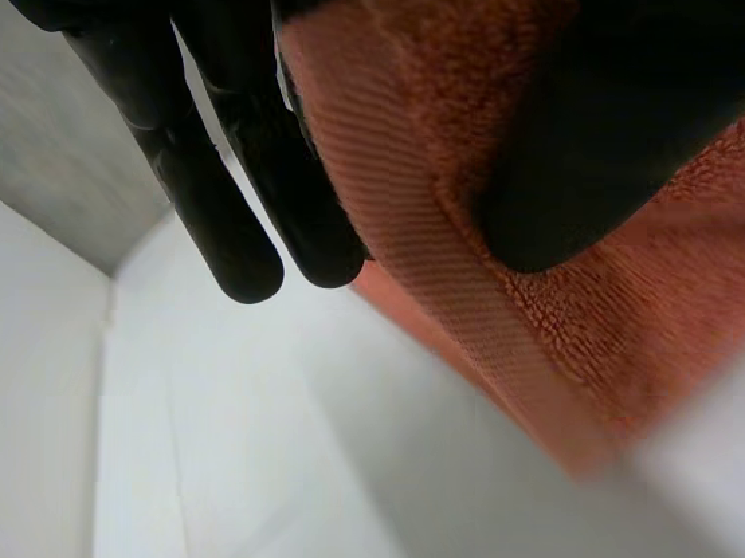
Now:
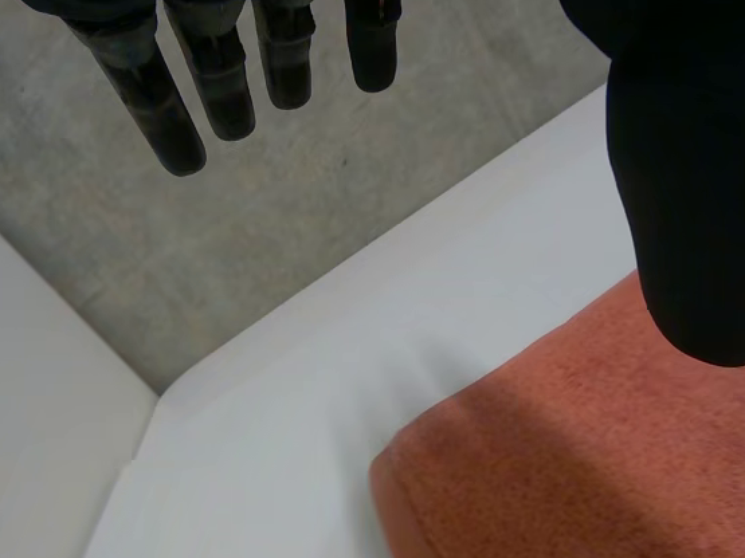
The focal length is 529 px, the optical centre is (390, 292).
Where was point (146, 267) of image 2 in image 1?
[74, 153]
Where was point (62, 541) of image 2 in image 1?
[76, 385]
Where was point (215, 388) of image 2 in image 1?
[173, 254]
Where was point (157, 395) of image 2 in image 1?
[109, 276]
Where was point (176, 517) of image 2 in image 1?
[178, 343]
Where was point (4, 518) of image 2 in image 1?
[22, 369]
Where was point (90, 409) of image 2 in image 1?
[57, 289]
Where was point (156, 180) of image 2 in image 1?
[64, 58]
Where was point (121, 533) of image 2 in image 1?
[128, 370]
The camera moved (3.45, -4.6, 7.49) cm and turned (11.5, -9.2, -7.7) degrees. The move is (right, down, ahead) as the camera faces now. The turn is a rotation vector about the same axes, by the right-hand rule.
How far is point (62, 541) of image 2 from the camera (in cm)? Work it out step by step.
In image 1: (76, 385)
Lens distortion: small
Corrected for the turn = (76, 385) rotated by (-11.5, 9.2, 7.7) degrees = (154, 450)
Disparity in x = 154 - 62 = 92 px
Pixels from centre = 154 - 390 = -236 px
Depth = (focal length · move right - pixels from centre · move ahead) / disparity = (529 · 3.45 - (-236) · 7.49) / 92 = (1825.05 - (-1767.64)) / 92 = 3592.69 / 92 = 39.1 cm
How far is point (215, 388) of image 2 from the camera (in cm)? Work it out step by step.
In image 1: (173, 254)
Lens distortion: small
Corrected for the turn = (173, 254) rotated by (-11.5, 9.2, 7.7) degrees = (266, 338)
Disparity in x = 266 - 215 = 51 px
Pixels from centre = 266 - 390 = -124 px
Depth = (focal length · move right - pixels from centre · move ahead) / disparity = (529 · 3.45 - (-124) · 7.49) / 51 = (1825.05 - (-928.76)) / 51 = 2753.81 / 51 = 54.0 cm
